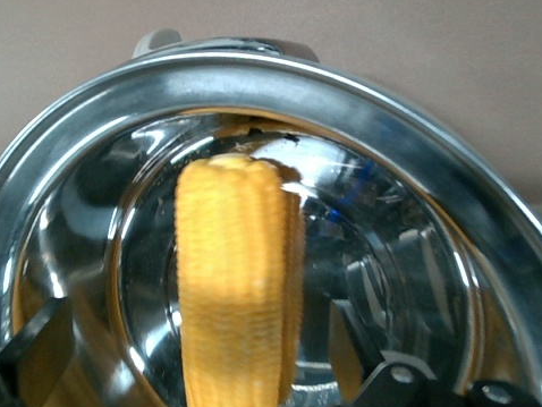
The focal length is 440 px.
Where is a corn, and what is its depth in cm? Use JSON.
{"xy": [210, 366], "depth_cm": 17.7}
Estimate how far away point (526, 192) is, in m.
0.228
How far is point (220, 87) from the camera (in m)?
0.144
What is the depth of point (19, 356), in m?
0.114
